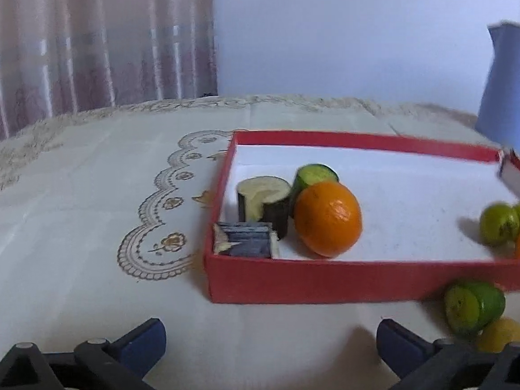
If I'm looking through this camera, how far away is the red box seen at (x=302, y=279)?
1. 16 cm
2. 8 cm
3. 34 cm
1
How wide is the orange seen at (x=327, y=213), for grasping purposes?
1. 2 cm
2. 4 cm
2
Distance, the orange seen at (x=327, y=213) to the red box seen at (x=302, y=279)?
1. 6 cm
2. 4 cm
3. 9 cm
2
